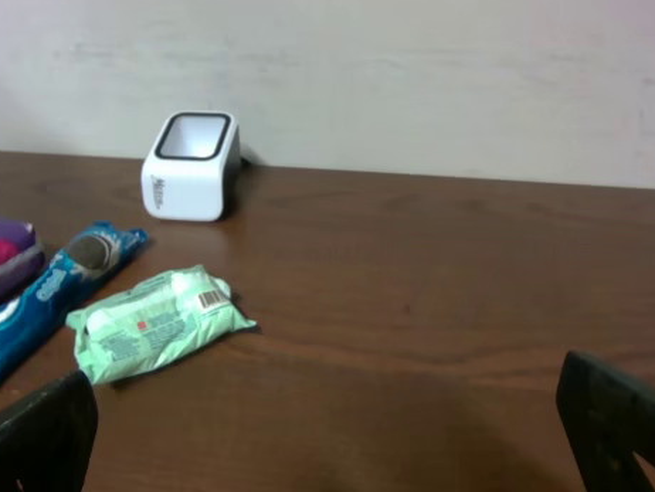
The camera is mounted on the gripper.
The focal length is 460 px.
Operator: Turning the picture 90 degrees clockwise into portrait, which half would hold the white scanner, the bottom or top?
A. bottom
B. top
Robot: B
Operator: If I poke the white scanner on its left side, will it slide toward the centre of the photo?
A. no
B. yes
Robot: B
